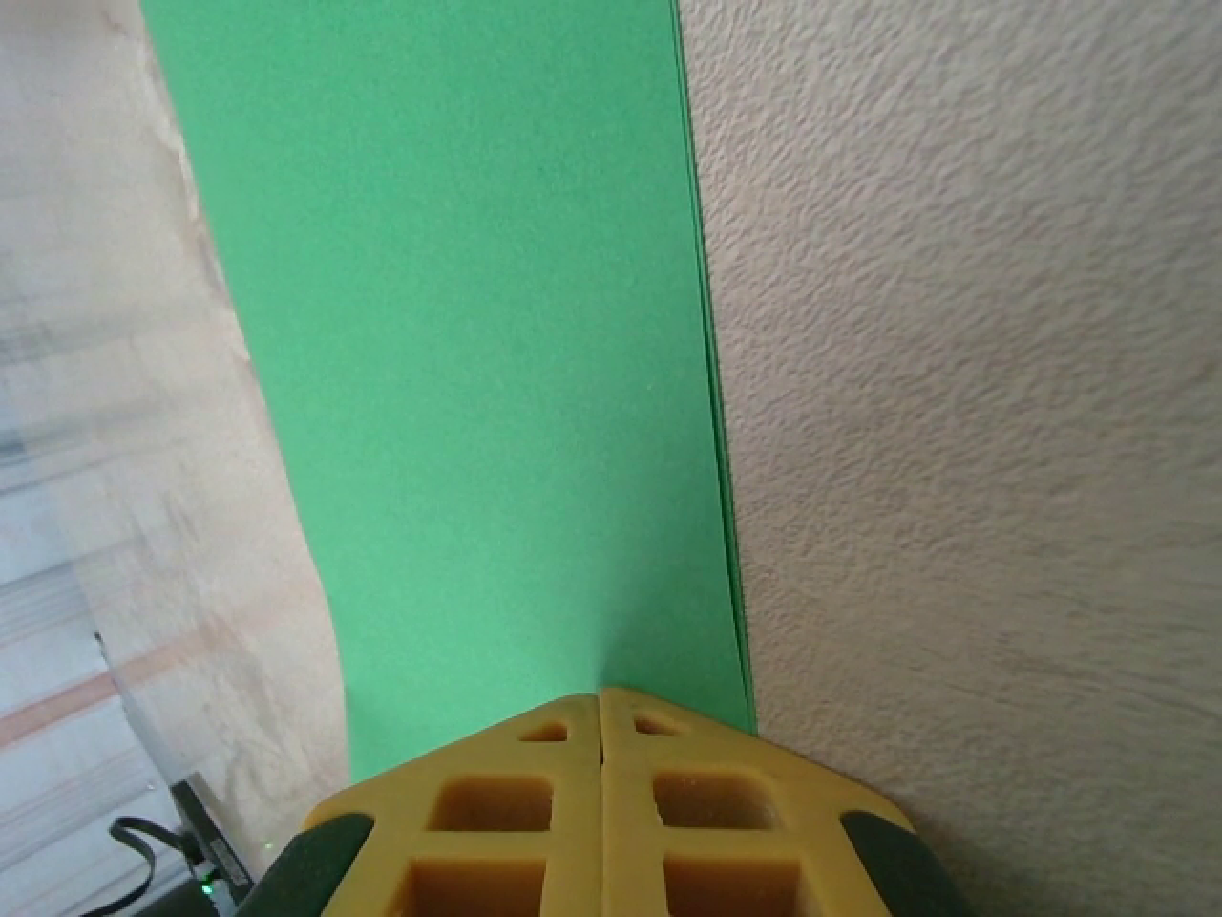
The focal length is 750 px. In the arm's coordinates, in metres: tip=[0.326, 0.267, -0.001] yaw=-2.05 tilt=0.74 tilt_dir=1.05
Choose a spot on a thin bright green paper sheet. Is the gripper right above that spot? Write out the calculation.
Thin bright green paper sheet: pixel (447, 186)
Going straight down, the gripper lands at: (612, 725)
Error right in the picture ≈ -0.022 m
Error up in the picture ≈ 0.062 m
Picture right, in the arm's axes = (cos(yaw), sin(yaw)) = (cos(-2.05), sin(-2.05)) = (-0.461, -0.887)
Picture up, in the arm's axes = (-sin(yaw), cos(yaw)) = (0.887, -0.461)
Move = error right × picture right + error up × picture up = -0.022 × (-0.461, -0.887) + 0.062 × (0.887, -0.461) = (0.065, -0.009) m
Goal = tip + move = (0.326, 0.267) + (0.065, -0.009) = (0.391, 0.258) m
Distance to move = √(0.065² + (-0.009)²) = 0.066 m
Lined up (within 0.02 m)? 0.066 ≥ 0.02, so no
